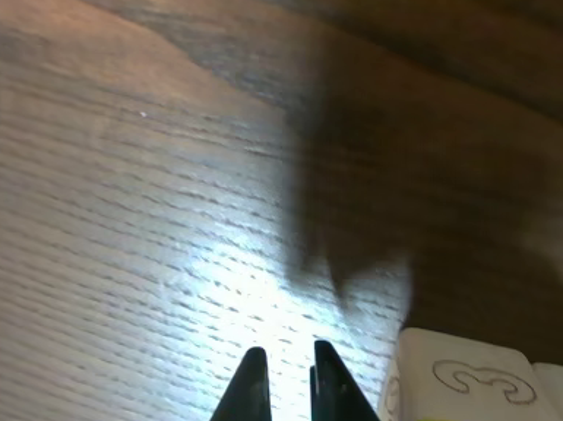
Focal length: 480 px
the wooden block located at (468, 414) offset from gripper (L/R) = Right by 0.035 meters
